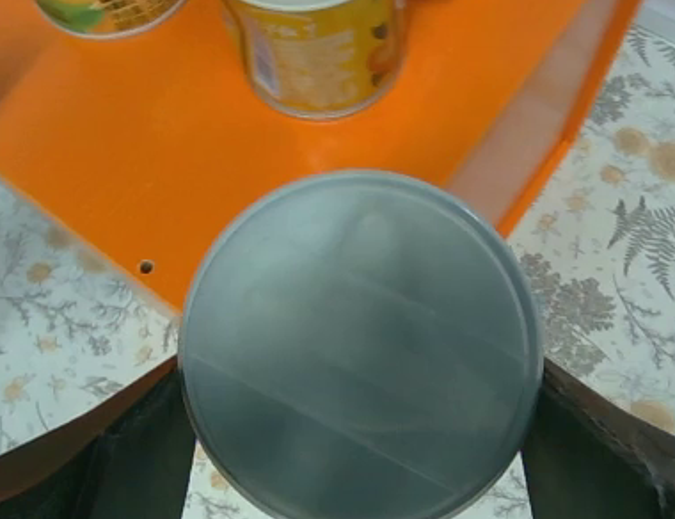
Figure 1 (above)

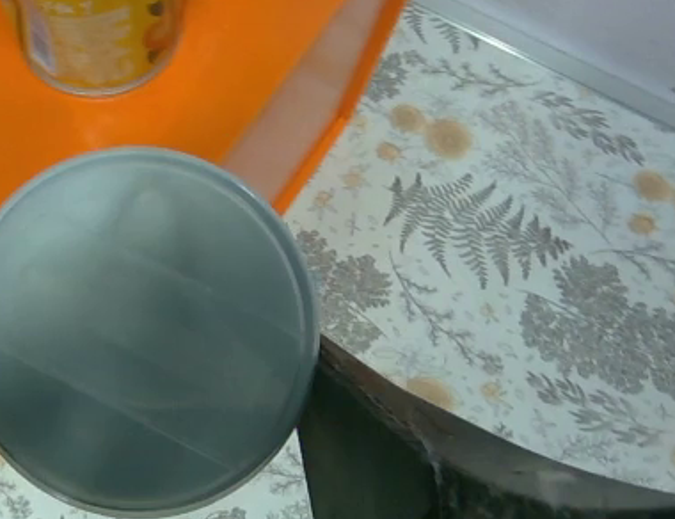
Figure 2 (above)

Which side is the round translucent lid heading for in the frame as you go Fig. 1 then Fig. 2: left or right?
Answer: left
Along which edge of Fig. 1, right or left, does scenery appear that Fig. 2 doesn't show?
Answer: left
